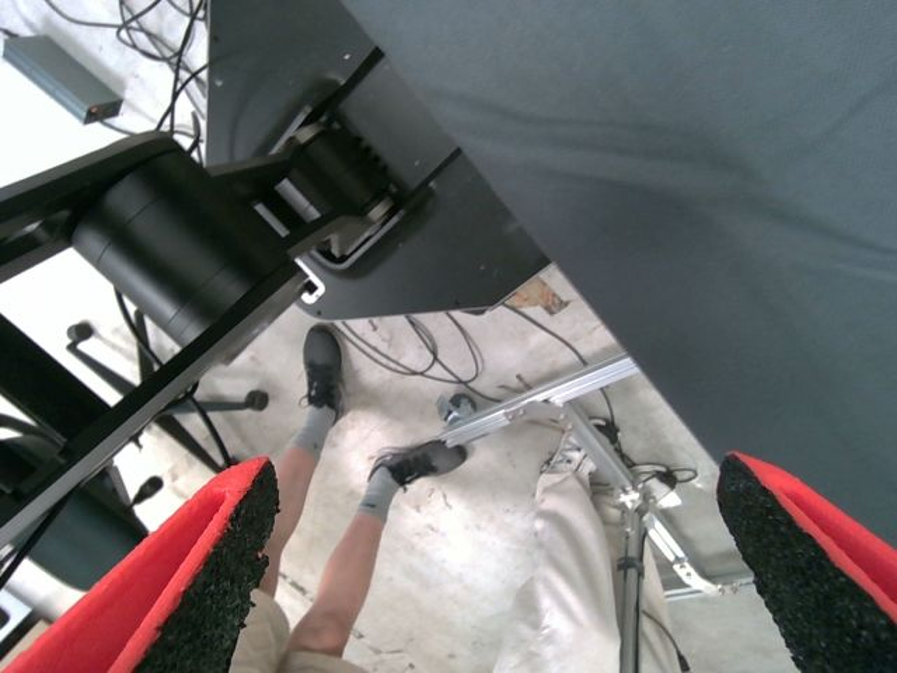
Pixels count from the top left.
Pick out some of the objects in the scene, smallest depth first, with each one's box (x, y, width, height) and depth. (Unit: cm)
1. grey power adapter box: [3, 35, 119, 88]; 117.0 cm
2. aluminum frame stand: [440, 355, 313, 318]; 125.6 cm
3. caster wheel: [436, 393, 41, 32]; 143.7 cm
4. black shoe: [304, 324, 38, 94]; 149.5 cm
5. caster wheel: [245, 390, 24, 21]; 170.3 cm
6. caster wheel: [66, 321, 28, 23]; 172.0 cm

